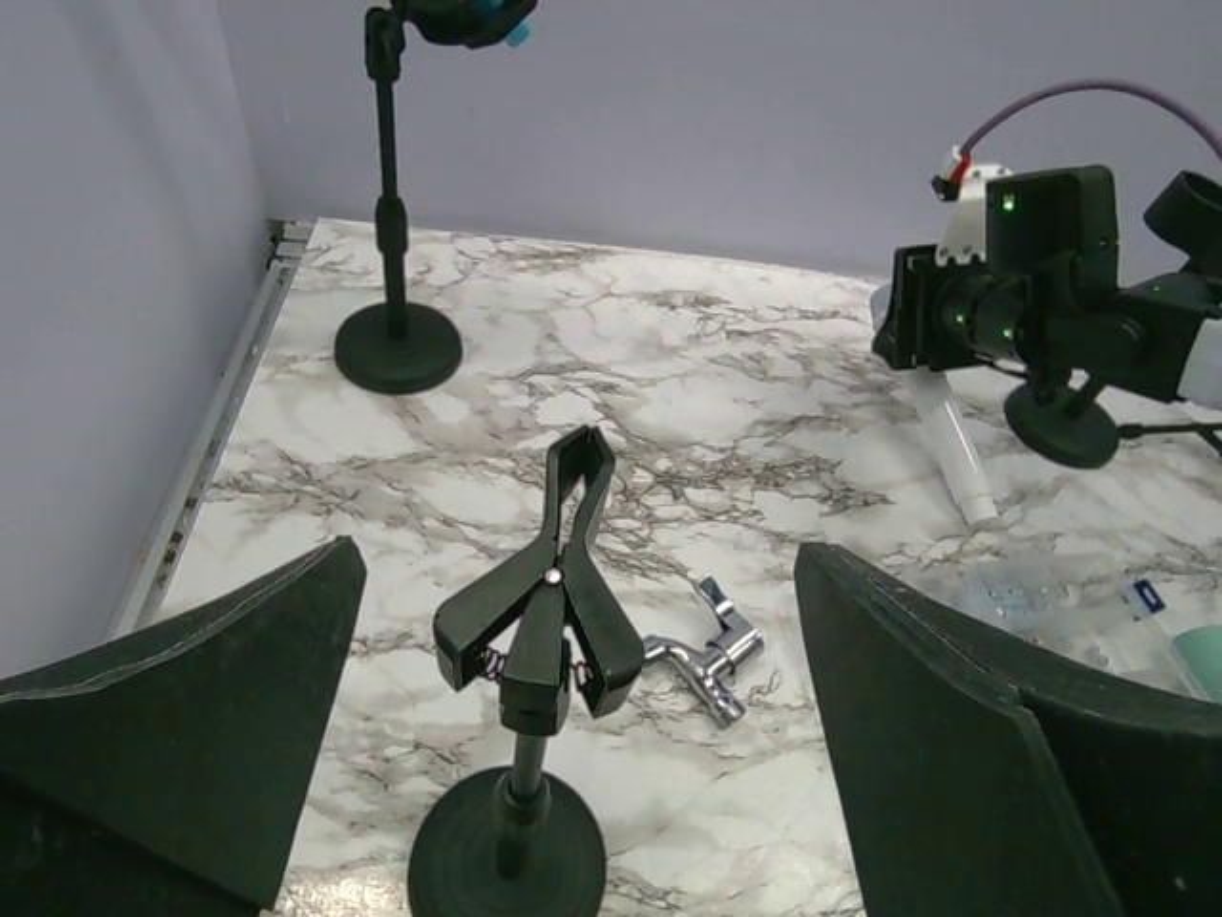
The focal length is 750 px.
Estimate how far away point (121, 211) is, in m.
0.49
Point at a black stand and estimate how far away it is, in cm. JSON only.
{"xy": [1062, 425], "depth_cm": 72.1}
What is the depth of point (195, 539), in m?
0.52
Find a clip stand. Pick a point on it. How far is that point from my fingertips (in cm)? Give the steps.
Where the fingertips would meet: pixel (584, 562), depth ≈ 14.9 cm
Clip stand: pixel (510, 841), depth ≈ 34.9 cm
Forward = object depth - fingertip depth = 34.9 - 14.9 = 20.0 cm
Right of the fingertips ≈ -4.3 cm
Down from the fingertips ≈ 15.7 cm
Straight-line distance = sqrt(forward^2 + right^2 + down^2) = sqrt(20.0^2 + (-4.3)^2 + 15.7^2) = 25.8 cm
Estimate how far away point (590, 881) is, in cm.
41.2
